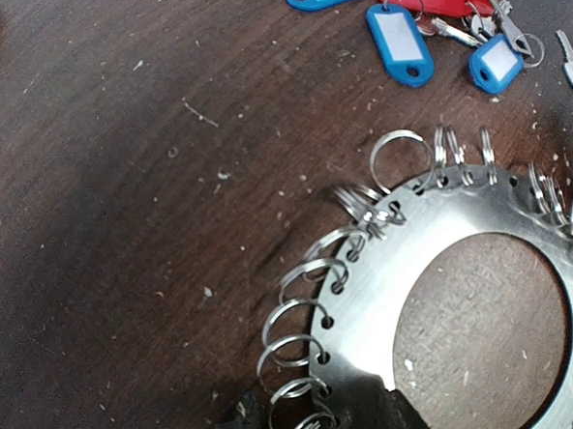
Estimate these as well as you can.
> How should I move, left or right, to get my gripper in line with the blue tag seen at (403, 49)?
Right
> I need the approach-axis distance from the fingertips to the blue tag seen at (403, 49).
81 mm
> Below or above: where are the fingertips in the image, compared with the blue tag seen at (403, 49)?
Below
